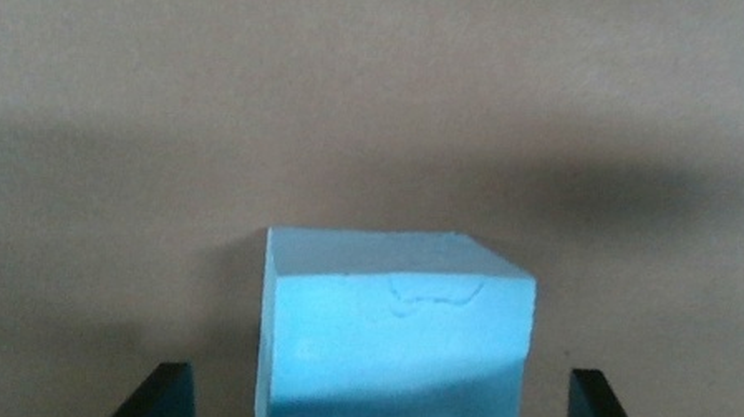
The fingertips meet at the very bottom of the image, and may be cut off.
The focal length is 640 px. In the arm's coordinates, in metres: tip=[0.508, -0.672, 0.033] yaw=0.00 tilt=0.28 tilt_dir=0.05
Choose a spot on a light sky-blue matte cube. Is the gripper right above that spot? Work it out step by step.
Light sky-blue matte cube: at (393, 374)
Where the gripper would land: (382, 406)
Offset right in the picture ≈ -0.003 m
Offset up in the picture ≈ 0.019 m
Picture right, in the arm's axes = (cos(yaw), sin(yaw)) = (cos(0.00), sin(0.00)) = (1.000, 0.000)
Picture up, in the arm's axes = (-sin(yaw), cos(yaw)) = (0.000, 1.000)
Move = offset right * picture right + offset up * picture up = -0.003 * (1.000, 0.000) + 0.019 * (0.000, 1.000) = (-0.003, 0.019) m
Target = tip + move = (0.508, -0.672) + (-0.003, 0.019) = (0.505, -0.653) m
Length of the move = sqrt((-0.003)^2 + 0.019^2) = 0.019 m
Lined up (within 0.02 m)? 0.019 < 0.02, so yes
